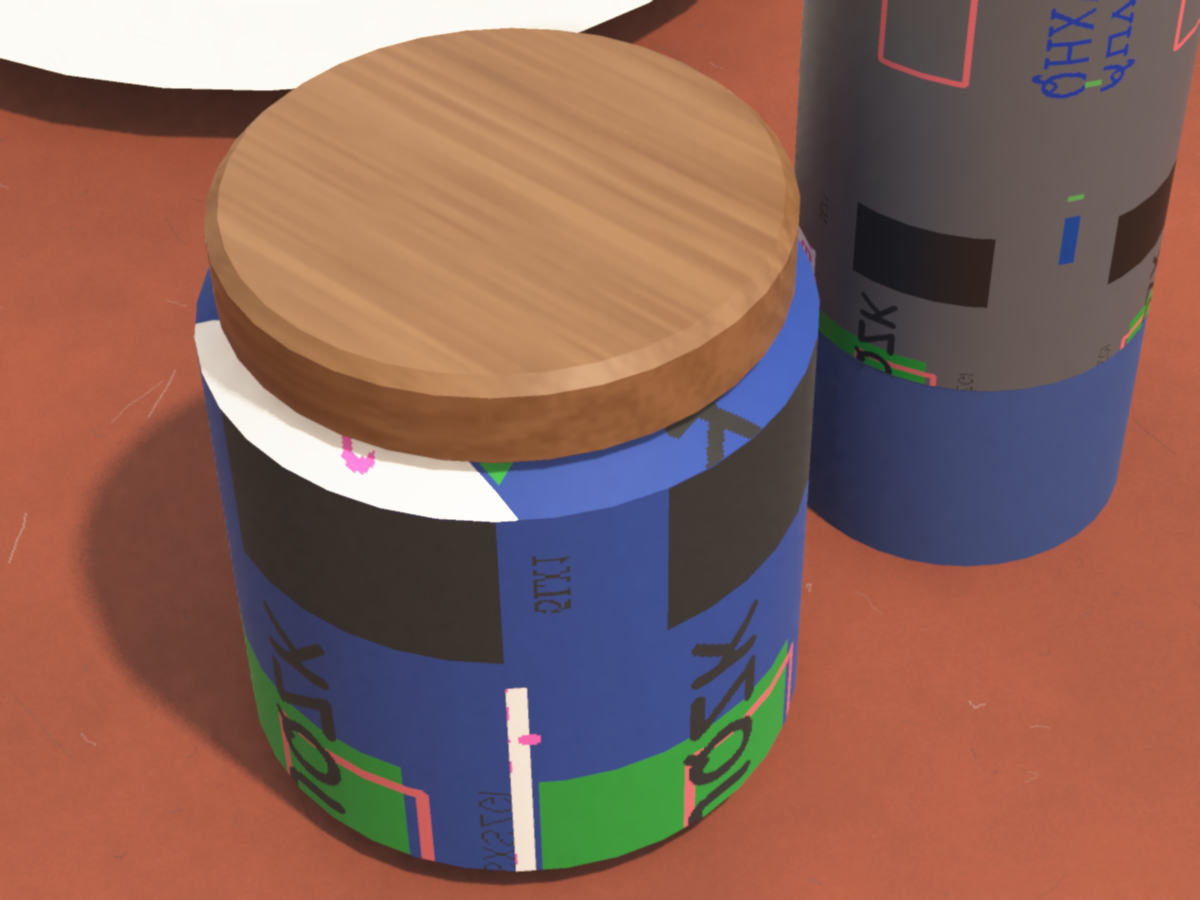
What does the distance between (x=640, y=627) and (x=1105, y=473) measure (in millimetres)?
119

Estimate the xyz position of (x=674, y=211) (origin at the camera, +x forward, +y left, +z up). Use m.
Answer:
(0.325, -0.010, 0.032)

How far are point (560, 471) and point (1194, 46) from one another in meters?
0.123

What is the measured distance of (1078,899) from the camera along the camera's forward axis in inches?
14.33

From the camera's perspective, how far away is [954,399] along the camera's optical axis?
388mm

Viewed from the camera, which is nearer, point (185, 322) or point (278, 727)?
point (278, 727)

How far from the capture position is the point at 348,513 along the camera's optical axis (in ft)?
1.040

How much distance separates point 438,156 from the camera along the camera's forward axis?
1.097ft

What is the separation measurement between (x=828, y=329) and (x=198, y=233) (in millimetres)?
148

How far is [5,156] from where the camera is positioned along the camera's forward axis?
502 millimetres

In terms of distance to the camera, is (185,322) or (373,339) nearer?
(373,339)

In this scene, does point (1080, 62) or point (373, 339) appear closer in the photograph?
point (373, 339)

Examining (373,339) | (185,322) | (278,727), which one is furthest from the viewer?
(185,322)

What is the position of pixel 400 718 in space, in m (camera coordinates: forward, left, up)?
(0.342, 0.028, -0.038)

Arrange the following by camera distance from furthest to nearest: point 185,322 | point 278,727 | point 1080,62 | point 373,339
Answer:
1. point 185,322
2. point 278,727
3. point 1080,62
4. point 373,339

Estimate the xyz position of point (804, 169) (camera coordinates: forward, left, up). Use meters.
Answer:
(0.385, -0.032, 0.044)

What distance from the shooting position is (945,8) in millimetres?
341

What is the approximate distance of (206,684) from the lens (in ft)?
1.302

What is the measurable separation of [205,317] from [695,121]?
7.3 centimetres

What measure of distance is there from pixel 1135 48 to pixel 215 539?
17.6cm

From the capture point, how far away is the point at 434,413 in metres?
0.304

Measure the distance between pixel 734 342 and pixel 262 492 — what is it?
0.067 metres

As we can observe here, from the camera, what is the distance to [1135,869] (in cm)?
36.8
